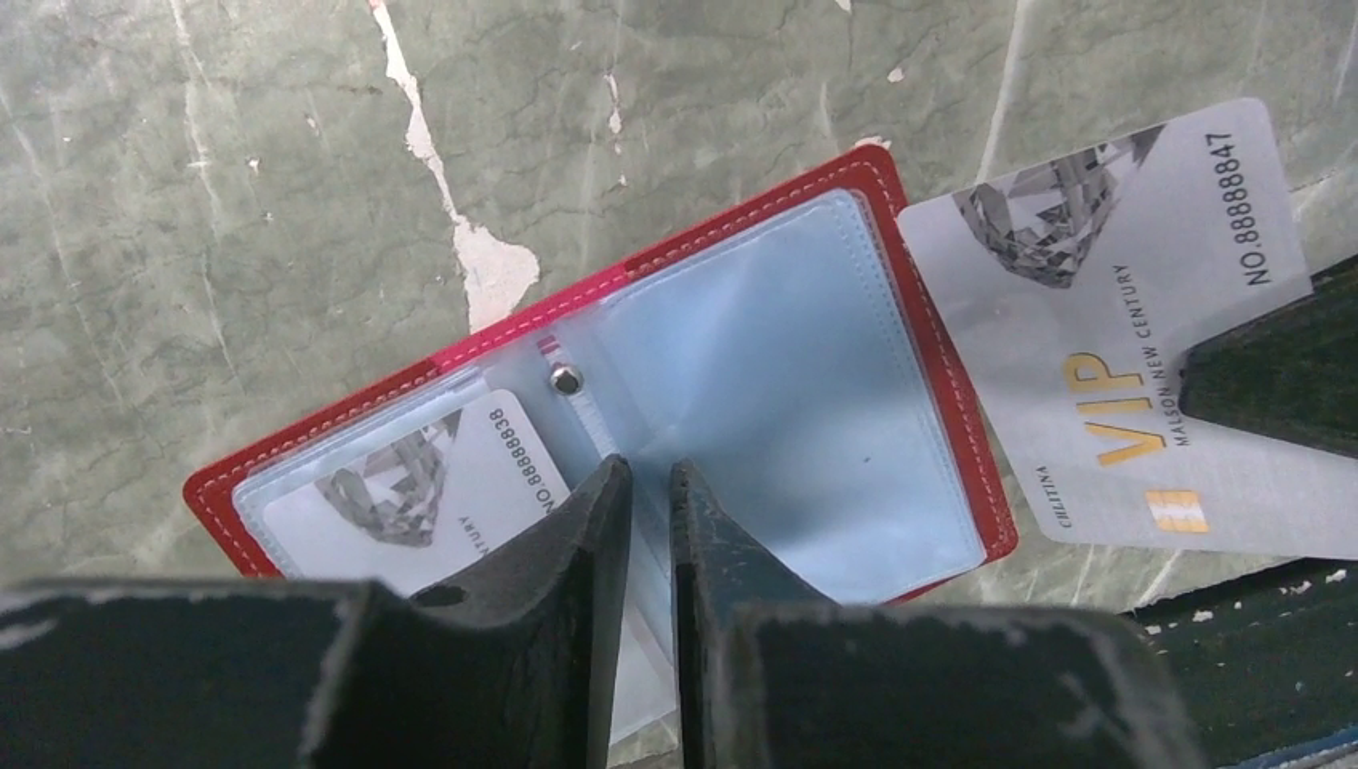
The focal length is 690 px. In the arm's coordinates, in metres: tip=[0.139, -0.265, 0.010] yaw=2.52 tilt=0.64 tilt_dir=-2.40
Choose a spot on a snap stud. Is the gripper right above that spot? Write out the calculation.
Snap stud: pixel (564, 378)
Going straight down, the gripper lands at: (647, 466)
Offset right in the picture ≈ -0.017 m
Offset up in the picture ≈ 0.020 m
Picture right, in the arm's axes = (cos(yaw), sin(yaw)) = (cos(2.52), sin(2.52)) = (-0.813, 0.582)
Picture up, in the arm's axes = (-sin(yaw), cos(yaw)) = (-0.582, -0.813)
Move = offset right * picture right + offset up * picture up = -0.017 * (-0.813, 0.582) + 0.020 * (-0.582, -0.813) = (0.002, -0.026) m
New position = tip + move = (0.139, -0.265) + (0.002, -0.026) = (0.141, -0.291) m
Length of the move = sqrt(0.002^2 + (-0.026)^2) = 0.026 m
Lined up (within 0.02 m)? 0.026 >= 0.02, so no
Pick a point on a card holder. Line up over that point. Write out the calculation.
Card holder: pixel (769, 345)
Going straight down, the gripper lands at: (647, 466)
Offset right in the picture ≈ 0.026 m
Offset up in the picture ≈ 0.027 m
Picture right, in the arm's axes = (cos(yaw), sin(yaw)) = (cos(2.52), sin(2.52)) = (-0.813, 0.582)
Picture up, in the arm's axes = (-sin(yaw), cos(yaw)) = (-0.582, -0.813)
Move = offset right * picture right + offset up * picture up = 0.026 * (-0.813, 0.582) + 0.027 * (-0.582, -0.813) = (-0.037, -0.007) m
New position = tip + move = (0.139, -0.265) + (-0.037, -0.007) = (0.102, -0.272) m
Length of the move = sqrt((-0.037)^2 + (-0.007)^2) = 0.038 m
Lined up to begin with (within 0.02 m)? 0.038 >= 0.02, so no
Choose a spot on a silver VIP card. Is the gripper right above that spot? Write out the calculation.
Silver VIP card: pixel (1105, 305)
Going straight down, the gripper lands at: (647, 466)
Offset right in the picture ≈ 0.073 m
Offset up in the picture ≈ 0.040 m
Picture right, in the arm's axes = (cos(yaw), sin(yaw)) = (cos(2.52), sin(2.52)) = (-0.813, 0.582)
Picture up, in the arm's axes = (-sin(yaw), cos(yaw)) = (-0.582, -0.813)
Move = offset right * picture right + offset up * picture up = 0.073 * (-0.813, 0.582) + 0.040 * (-0.582, -0.813) = (-0.083, 0.010) m
New position = tip + move = (0.139, -0.265) + (-0.083, 0.010) = (0.056, -0.255) m
Length of the move = sqrt((-0.083)^2 + 0.010^2) = 0.084 m
Lined up (within 0.02 m)? 0.084 >= 0.02, so no
